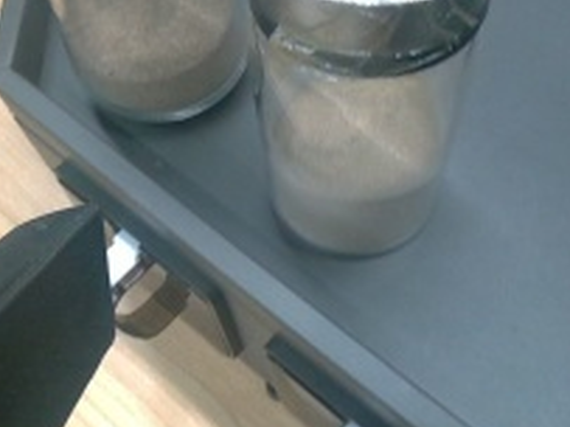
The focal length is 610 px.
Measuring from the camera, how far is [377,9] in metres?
0.12

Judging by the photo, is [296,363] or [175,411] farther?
[175,411]

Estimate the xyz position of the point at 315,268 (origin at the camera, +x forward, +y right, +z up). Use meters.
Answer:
(0.199, 0.010, -0.018)

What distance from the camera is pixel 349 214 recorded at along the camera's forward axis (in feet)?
0.57

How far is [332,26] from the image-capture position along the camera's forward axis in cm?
12.5

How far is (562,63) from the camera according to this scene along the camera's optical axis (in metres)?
0.23

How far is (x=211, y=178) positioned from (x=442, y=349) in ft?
0.32

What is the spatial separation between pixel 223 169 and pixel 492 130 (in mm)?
100

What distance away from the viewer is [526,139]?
0.712ft

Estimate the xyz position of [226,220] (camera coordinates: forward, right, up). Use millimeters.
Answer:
(210, -20, -2)

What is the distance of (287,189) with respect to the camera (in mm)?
178

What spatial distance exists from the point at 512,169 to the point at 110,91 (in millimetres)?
143

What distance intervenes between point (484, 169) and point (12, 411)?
0.18 m

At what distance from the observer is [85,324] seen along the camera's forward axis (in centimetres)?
8.7

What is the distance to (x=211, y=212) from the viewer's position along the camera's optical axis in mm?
213

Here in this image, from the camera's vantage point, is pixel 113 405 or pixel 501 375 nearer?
pixel 501 375

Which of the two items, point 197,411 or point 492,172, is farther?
point 197,411

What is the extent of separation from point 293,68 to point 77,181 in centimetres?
11.6

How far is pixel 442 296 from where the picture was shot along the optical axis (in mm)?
190

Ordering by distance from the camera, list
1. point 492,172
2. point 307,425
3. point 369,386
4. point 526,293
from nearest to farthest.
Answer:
point 369,386 → point 526,293 → point 492,172 → point 307,425

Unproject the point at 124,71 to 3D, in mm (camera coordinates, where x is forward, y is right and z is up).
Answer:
(207, -53, 48)

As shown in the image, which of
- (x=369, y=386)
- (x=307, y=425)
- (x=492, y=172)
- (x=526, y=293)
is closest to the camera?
(x=369, y=386)

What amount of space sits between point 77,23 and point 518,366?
0.17 meters
